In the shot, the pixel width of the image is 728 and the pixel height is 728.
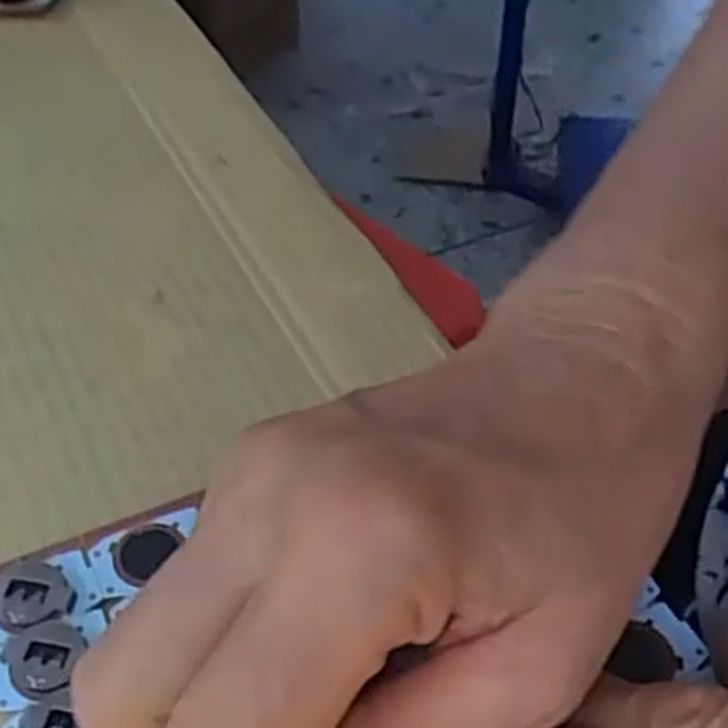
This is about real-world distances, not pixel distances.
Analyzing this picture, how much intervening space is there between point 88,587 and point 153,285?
0.376 feet

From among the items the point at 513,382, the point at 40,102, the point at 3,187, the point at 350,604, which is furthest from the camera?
the point at 40,102

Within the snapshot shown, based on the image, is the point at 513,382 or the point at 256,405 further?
the point at 256,405

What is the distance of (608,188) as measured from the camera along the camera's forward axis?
26.6 centimetres

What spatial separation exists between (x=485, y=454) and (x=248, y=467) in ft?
0.136

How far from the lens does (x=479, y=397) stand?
0.186 meters

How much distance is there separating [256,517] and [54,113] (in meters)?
0.269

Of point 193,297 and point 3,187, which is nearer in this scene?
point 193,297

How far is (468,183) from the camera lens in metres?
1.784

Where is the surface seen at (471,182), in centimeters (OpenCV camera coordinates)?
(18.3, -31.0, 178.6)

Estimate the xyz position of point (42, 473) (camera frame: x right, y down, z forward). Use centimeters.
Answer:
(-8.7, 3.0, 27.1)

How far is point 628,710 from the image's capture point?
0.185 m

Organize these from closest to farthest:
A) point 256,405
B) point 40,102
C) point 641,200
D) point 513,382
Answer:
point 513,382 < point 641,200 < point 256,405 < point 40,102

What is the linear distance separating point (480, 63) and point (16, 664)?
2027 millimetres

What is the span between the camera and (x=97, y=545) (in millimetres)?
247

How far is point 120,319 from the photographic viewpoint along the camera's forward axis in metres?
0.312

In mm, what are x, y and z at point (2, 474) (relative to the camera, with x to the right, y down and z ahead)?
(-98, 30, 271)

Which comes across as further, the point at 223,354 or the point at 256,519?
the point at 223,354

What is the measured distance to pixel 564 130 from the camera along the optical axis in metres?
1.843

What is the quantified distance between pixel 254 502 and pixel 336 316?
0.147 meters

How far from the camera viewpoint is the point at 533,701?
177 mm

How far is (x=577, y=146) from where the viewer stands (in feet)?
5.793
